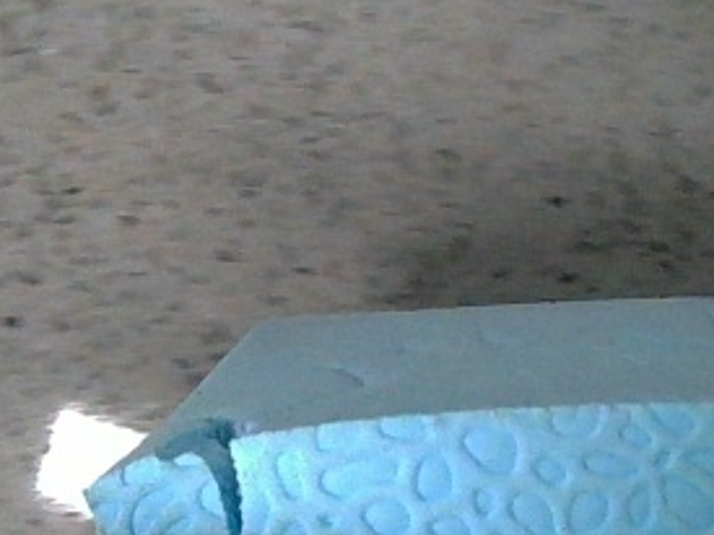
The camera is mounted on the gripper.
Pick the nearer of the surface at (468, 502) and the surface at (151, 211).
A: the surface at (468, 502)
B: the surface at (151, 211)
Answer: A: the surface at (468, 502)
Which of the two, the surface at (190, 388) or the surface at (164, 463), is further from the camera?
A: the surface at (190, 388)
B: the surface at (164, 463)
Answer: A: the surface at (190, 388)
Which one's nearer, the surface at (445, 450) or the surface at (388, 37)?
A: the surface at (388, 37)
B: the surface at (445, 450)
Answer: B: the surface at (445, 450)
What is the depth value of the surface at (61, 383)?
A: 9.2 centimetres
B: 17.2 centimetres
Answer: B: 17.2 centimetres
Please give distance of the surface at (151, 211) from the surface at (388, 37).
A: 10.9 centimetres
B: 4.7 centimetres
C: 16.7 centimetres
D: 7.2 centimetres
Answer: B: 4.7 centimetres
